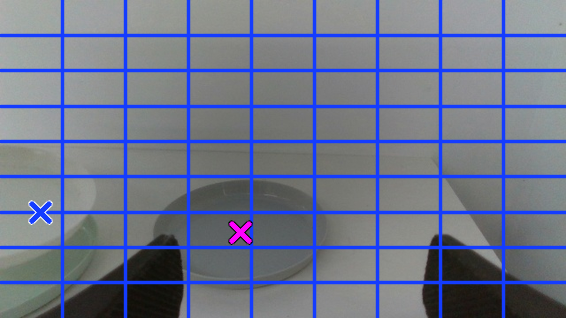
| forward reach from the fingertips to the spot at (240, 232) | 291 mm. |
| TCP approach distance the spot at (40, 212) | 303 mm. |
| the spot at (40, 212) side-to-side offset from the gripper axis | 281 mm left. |
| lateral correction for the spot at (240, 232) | Left. |
